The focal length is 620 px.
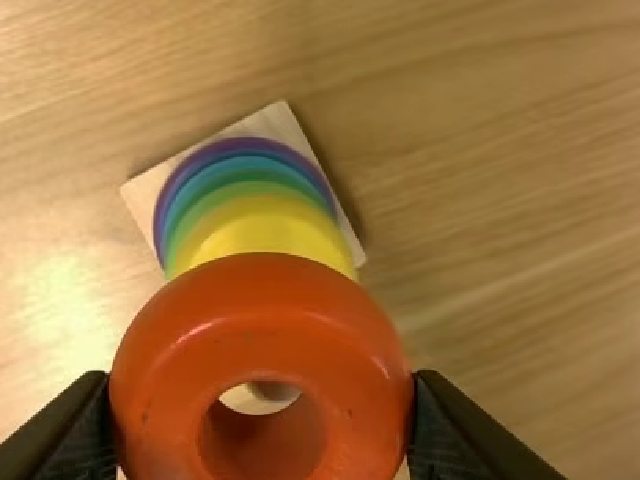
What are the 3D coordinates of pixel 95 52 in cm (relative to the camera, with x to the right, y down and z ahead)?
(-10.2, -8.5, 26.6)

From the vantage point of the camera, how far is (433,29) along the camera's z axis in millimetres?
290

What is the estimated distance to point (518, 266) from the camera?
1.049 ft

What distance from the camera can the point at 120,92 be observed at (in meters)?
0.27

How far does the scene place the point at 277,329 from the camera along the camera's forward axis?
83 mm

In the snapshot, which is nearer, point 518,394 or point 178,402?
point 178,402

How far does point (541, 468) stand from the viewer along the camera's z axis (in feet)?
0.23

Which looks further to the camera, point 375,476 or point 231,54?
point 231,54

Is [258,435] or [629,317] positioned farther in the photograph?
[629,317]

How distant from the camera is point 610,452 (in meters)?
0.35

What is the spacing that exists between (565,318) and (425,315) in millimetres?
74

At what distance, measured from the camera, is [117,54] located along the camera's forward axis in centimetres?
26.7

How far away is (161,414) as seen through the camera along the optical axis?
8.5 centimetres

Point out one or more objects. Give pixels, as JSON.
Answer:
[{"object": "stacked yellow ring", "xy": [260, 225]}]

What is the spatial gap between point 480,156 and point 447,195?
25 millimetres

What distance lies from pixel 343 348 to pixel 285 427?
0.03 meters

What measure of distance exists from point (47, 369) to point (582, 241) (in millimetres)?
272

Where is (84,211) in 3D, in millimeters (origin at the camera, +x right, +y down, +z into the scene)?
(-110, -13, 278)
